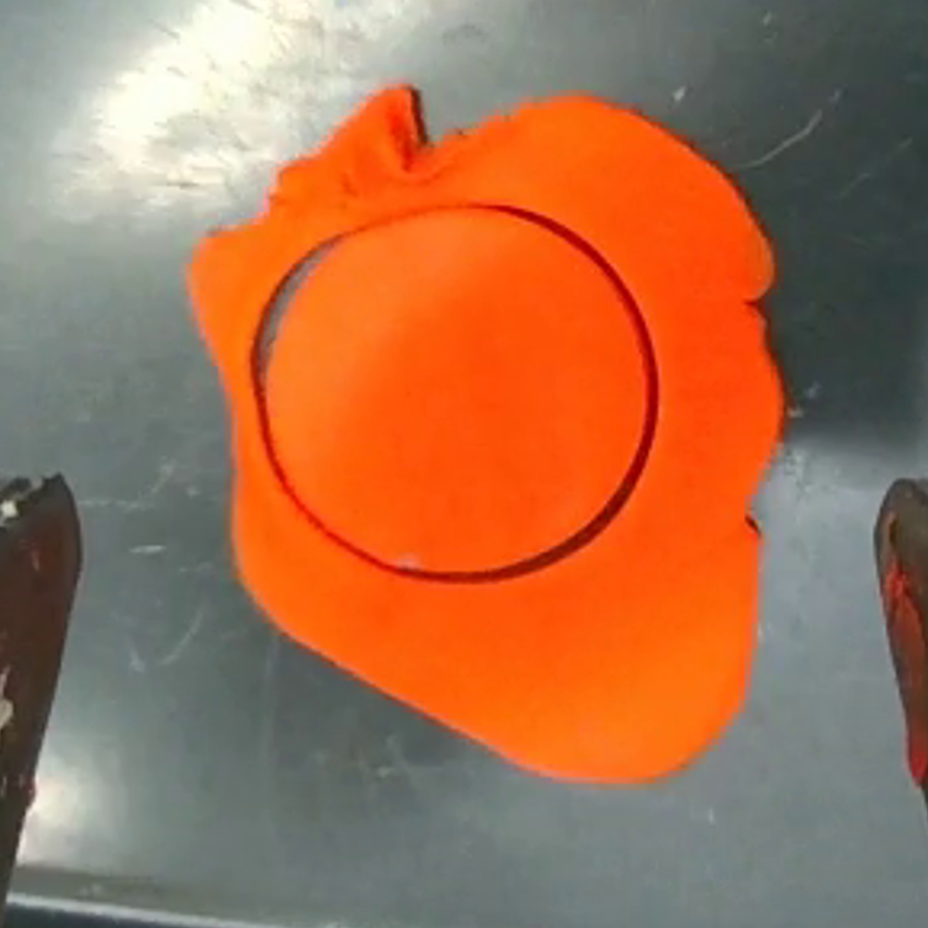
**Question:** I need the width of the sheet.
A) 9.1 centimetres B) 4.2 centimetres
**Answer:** A) 9.1 centimetres

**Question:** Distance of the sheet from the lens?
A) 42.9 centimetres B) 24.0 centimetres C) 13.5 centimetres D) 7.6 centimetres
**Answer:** B) 24.0 centimetres

